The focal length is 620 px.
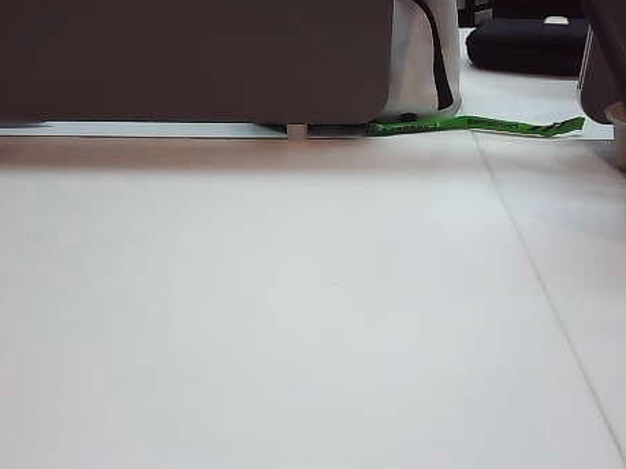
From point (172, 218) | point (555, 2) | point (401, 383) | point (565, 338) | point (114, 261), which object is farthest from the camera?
point (555, 2)

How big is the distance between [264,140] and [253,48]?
10.0 cm

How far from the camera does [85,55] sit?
0.671m

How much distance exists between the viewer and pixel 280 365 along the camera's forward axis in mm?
355

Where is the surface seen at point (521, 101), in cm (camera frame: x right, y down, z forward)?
(26.9, -17.1, 81.7)

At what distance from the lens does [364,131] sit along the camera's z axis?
719mm

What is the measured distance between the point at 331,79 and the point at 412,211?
20.4cm

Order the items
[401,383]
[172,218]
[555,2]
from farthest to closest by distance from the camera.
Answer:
[555,2], [172,218], [401,383]

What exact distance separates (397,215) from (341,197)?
60 mm

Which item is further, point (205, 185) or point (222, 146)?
point (222, 146)

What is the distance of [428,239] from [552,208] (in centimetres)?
12.6

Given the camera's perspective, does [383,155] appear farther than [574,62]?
No

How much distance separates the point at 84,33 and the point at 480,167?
0.430m

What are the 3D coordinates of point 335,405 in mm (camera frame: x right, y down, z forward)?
(12, 90, 325)

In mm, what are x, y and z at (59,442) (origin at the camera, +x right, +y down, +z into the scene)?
(-126, 103, 305)

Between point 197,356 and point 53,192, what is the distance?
303 mm

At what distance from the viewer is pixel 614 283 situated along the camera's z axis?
42.8 cm

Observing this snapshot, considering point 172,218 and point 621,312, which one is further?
point 172,218

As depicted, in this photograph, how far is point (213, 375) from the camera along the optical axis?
0.349m

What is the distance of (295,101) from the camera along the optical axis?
680 millimetres

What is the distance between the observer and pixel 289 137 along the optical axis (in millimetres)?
712

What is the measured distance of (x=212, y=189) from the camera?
58.5 centimetres

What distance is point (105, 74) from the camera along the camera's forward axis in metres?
0.680
